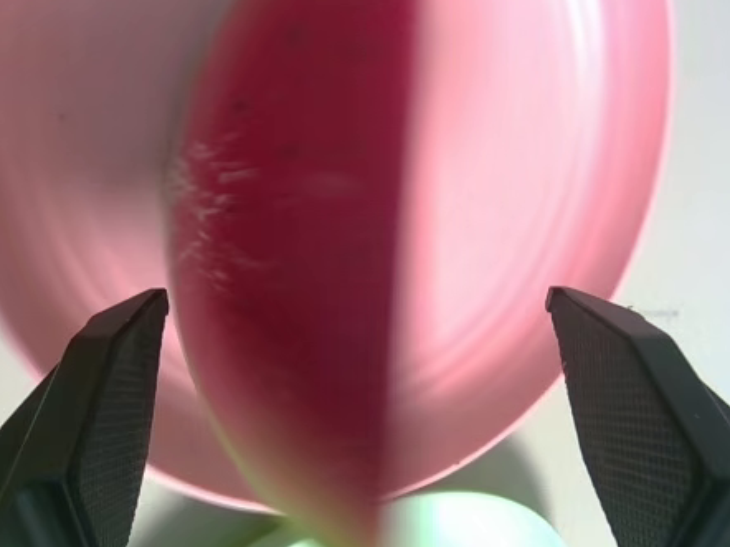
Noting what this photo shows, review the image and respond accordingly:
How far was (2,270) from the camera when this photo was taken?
142mm

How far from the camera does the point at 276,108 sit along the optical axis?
0.533 feet

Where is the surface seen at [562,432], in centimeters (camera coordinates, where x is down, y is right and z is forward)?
(5.9, 7.3, 24.9)

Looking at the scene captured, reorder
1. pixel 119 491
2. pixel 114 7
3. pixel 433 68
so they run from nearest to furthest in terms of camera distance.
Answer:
pixel 119 491
pixel 114 7
pixel 433 68

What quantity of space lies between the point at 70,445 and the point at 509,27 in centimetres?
16.7

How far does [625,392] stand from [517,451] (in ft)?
0.477

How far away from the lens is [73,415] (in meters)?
0.084

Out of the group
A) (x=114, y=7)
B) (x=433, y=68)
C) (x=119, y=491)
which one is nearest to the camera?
(x=119, y=491)

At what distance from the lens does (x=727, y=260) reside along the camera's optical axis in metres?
0.285

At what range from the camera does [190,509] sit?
18.1 cm

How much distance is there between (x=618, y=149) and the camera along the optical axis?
22.2cm

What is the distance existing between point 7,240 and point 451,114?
123mm

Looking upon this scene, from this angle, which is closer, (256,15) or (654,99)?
(256,15)

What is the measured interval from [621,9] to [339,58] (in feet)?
0.324

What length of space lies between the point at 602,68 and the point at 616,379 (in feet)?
0.461

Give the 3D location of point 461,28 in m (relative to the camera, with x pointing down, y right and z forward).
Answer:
(-0.069, 0.027, 0.186)

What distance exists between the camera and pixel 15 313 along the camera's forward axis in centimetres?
14.5

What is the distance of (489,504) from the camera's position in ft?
0.767

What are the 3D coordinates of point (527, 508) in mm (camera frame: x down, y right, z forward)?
(85, 58, 240)

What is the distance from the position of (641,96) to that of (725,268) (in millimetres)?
105

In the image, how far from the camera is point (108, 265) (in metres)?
0.154

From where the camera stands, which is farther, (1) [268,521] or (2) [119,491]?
(1) [268,521]
